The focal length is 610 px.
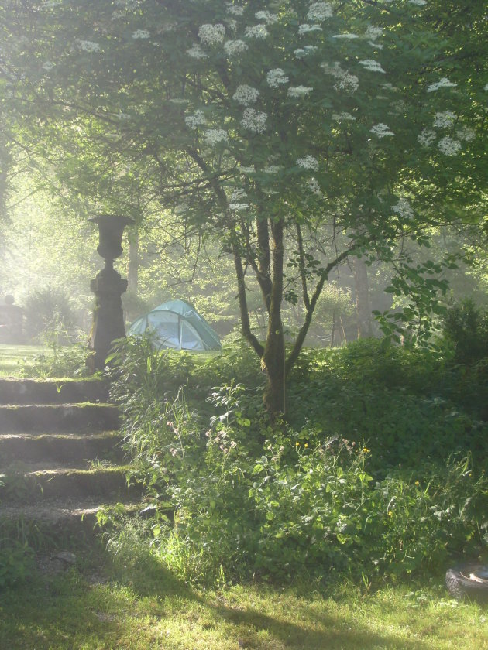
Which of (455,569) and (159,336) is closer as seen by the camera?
(455,569)

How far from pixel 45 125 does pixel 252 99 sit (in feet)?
8.60

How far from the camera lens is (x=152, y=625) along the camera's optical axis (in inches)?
148

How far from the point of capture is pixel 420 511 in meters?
4.58

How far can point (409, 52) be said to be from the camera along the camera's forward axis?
192 inches

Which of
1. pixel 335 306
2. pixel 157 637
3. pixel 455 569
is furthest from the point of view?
pixel 335 306

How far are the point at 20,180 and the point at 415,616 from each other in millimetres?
17416

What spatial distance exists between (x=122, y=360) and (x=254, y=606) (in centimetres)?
484

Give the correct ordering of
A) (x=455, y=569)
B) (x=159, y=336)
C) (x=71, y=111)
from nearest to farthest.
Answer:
(x=455, y=569) → (x=71, y=111) → (x=159, y=336)

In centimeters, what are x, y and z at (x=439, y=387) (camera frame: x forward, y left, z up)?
(711, -229, -73)

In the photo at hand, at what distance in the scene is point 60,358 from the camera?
8.85m

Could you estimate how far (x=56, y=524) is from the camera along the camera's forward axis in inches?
198

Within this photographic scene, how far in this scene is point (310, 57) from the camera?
5.04m

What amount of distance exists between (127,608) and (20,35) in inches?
207

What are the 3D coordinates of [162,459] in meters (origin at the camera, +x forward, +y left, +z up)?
(6.24, 0.84, -1.38)

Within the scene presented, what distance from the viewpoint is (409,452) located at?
5883 mm

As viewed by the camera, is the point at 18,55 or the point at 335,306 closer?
the point at 18,55

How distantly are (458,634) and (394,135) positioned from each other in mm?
3894

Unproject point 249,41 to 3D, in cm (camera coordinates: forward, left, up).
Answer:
(512, -4, 240)

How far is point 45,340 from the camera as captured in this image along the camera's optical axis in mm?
10109

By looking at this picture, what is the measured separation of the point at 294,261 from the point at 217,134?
2.00m

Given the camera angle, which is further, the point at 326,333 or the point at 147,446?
the point at 326,333

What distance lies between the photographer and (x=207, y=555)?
4.53 meters
